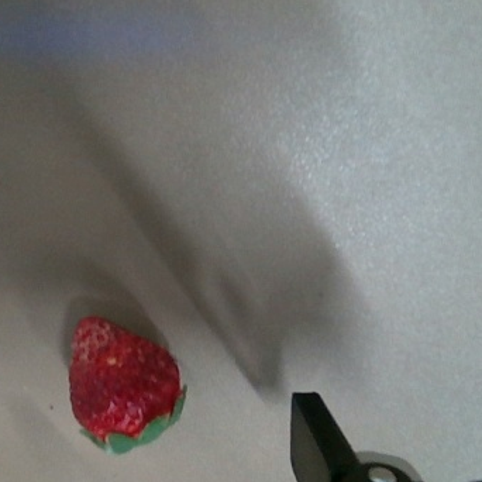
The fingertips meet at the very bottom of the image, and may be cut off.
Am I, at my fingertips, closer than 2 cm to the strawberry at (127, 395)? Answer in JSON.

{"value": false}

